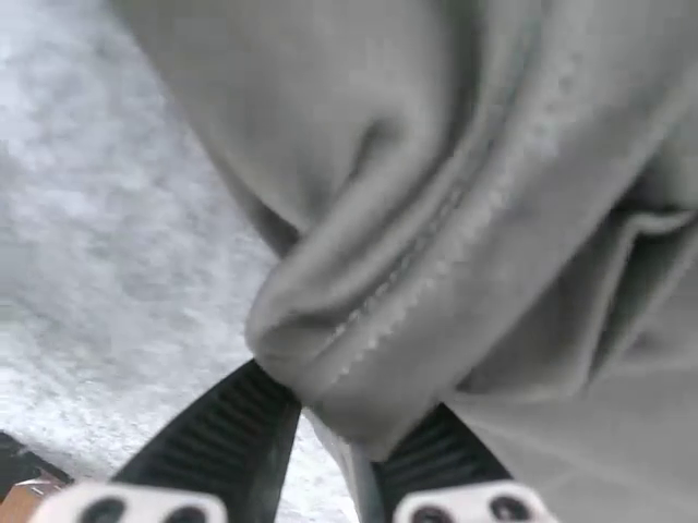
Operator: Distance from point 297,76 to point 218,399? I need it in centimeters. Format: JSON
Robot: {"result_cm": 6.3}
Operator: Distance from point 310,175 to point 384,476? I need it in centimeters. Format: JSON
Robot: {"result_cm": 5.6}
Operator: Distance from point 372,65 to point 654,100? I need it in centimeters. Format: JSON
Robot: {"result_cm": 4.5}
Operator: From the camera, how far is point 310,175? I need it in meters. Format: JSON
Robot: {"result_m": 0.093}
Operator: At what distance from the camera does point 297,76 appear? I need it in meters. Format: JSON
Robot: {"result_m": 0.081}
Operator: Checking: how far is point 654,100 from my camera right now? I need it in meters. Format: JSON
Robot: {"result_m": 0.077}
